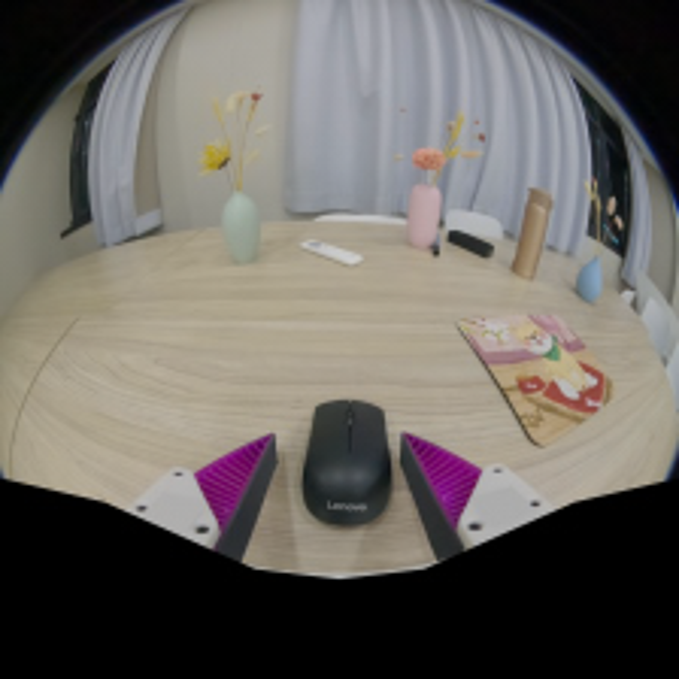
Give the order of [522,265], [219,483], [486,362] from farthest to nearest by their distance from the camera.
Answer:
[522,265]
[486,362]
[219,483]

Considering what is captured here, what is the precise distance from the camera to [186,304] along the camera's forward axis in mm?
357

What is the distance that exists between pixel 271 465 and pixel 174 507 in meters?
0.08

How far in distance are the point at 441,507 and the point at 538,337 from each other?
35.2 cm

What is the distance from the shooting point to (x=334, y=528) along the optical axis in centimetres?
14.5

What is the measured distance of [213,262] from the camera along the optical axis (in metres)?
0.48

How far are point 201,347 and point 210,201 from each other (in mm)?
1068

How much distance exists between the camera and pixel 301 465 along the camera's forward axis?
18.4cm

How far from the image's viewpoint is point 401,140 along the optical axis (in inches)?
33.29

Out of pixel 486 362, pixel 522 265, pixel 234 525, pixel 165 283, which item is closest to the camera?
pixel 234 525

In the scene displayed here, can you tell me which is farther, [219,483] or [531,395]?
[531,395]

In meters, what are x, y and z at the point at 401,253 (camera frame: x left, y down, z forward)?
(-0.129, -0.179, 0.528)

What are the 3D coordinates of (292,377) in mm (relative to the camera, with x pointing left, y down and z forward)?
(46, 38, 256)

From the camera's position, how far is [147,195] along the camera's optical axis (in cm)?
81.9

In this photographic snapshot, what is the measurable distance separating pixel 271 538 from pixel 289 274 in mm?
385

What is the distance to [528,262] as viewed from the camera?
1.527 feet

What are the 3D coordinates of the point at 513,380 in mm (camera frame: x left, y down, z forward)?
(-195, 47, 249)

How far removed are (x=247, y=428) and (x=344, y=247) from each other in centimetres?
44.2

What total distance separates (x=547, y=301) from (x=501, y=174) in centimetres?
90.2

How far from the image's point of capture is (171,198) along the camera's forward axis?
3.147ft

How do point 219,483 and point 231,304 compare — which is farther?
point 231,304

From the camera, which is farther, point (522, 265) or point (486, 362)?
point (522, 265)

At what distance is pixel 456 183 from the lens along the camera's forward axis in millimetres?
918
